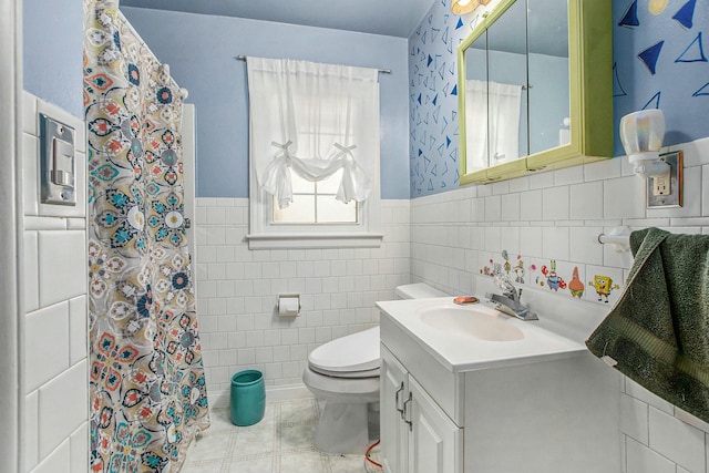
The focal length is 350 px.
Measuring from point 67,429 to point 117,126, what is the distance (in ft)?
3.38

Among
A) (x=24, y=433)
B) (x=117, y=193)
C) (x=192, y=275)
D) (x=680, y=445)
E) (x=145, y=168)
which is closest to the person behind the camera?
(x=24, y=433)

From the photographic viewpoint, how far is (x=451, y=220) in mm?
1832

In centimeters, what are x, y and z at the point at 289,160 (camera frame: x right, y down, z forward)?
(-40, -47, 216)

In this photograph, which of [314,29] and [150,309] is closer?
[150,309]

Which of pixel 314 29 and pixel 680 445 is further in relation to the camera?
pixel 314 29

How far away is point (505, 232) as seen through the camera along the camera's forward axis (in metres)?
1.41

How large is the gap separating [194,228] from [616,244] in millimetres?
2022

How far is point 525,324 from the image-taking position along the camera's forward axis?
1198 millimetres

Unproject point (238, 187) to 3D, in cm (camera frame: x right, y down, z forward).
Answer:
(-72, -30, 218)

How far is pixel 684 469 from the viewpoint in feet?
2.61

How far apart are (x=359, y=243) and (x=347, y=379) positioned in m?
0.93

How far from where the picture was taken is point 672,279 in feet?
2.36

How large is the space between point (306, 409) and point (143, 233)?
1418 millimetres

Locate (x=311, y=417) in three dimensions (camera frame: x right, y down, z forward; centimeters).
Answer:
(-25, 106, 206)

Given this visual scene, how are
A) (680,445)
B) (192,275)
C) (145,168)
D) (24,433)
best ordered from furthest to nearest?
(192,275), (145,168), (680,445), (24,433)

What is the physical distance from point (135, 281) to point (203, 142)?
1.14 metres

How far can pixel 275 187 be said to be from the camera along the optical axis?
2.14 metres

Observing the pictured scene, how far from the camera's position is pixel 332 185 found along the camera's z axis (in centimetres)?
234

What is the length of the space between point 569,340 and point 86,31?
6.01 feet

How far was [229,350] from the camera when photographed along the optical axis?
2178 millimetres

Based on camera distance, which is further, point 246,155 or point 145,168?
point 246,155

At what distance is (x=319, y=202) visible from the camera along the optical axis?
2.33 meters
